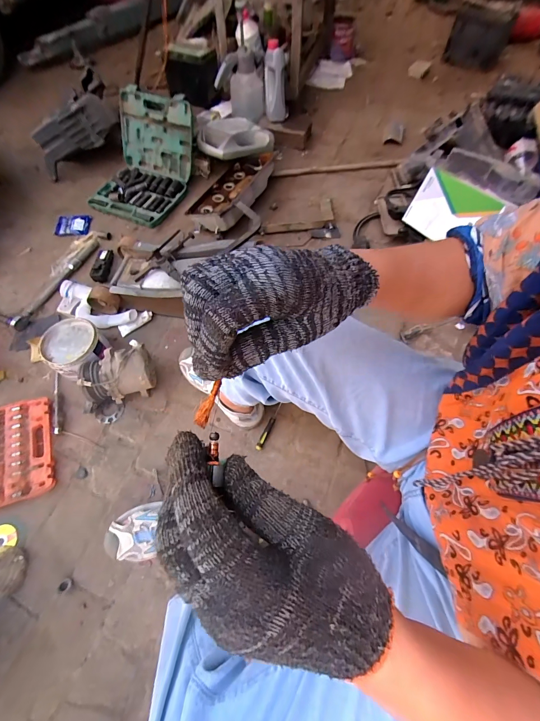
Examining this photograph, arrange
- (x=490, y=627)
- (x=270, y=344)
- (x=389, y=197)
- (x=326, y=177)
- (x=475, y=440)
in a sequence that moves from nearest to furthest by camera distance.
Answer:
1. (x=270, y=344)
2. (x=490, y=627)
3. (x=475, y=440)
4. (x=389, y=197)
5. (x=326, y=177)

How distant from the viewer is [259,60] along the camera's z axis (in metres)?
1.373

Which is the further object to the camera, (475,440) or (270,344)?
(475,440)

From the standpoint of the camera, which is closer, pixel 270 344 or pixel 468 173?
pixel 270 344

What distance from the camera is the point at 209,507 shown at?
149 mm

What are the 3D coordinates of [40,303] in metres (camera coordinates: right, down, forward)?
(-0.746, -0.184, 1.020)

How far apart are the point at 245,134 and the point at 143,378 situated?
3.481 ft

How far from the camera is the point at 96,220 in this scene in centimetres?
120.5

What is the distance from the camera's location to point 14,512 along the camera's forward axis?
2.396 feet

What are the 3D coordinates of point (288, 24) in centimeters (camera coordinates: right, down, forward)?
(9.9, -182.8, 171.2)

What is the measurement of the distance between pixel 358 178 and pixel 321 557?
1459mm

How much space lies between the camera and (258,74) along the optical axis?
1345 millimetres

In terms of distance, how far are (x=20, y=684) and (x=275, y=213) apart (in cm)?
144.4

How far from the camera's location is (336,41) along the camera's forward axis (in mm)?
1762

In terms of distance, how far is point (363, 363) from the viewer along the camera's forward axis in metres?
0.389

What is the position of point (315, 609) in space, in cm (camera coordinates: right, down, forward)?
(2.0, 10.9, 13.8)

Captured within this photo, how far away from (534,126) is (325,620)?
5.933 ft

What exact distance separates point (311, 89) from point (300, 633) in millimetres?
2153

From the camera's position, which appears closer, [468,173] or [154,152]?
[468,173]

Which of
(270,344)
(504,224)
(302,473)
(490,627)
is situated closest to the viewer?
(270,344)

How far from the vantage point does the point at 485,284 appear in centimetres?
31.8

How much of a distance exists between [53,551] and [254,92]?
176.6 centimetres

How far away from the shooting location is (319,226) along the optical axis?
1.113 meters
